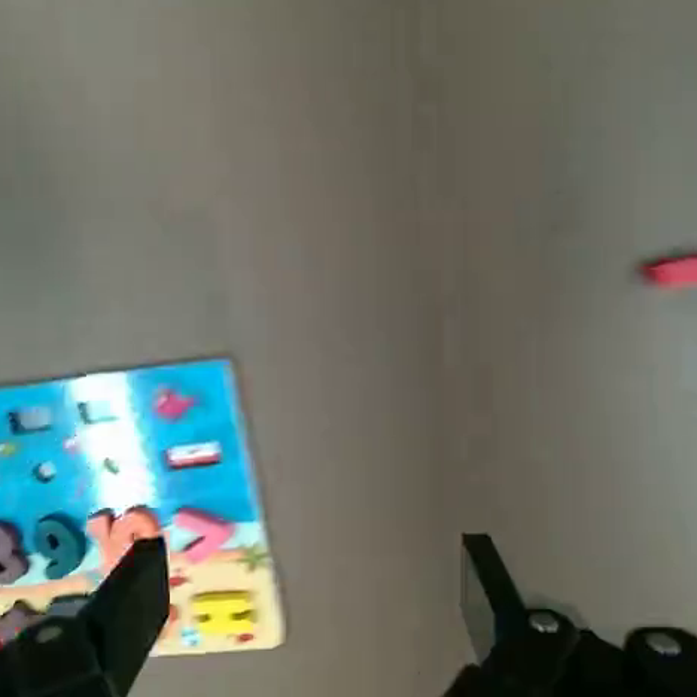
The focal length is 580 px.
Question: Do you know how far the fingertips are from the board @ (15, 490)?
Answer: About 271 mm

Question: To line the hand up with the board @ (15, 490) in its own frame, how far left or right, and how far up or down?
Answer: Left 193 mm, then down 55 mm

